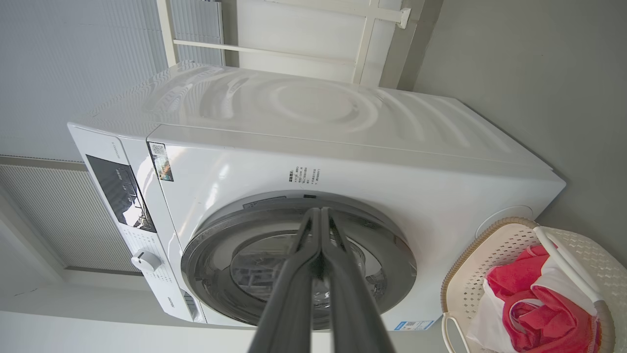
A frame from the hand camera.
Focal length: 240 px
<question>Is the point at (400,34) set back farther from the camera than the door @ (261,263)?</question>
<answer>yep</answer>
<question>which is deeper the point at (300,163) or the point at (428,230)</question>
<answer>the point at (428,230)</answer>
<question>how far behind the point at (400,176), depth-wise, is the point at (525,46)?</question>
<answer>approximately 14.1 centimeters</answer>
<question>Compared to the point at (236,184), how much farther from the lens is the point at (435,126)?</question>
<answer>approximately 16.2 centimeters</answer>
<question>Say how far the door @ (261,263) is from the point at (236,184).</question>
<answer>approximately 23.2 centimeters</answer>
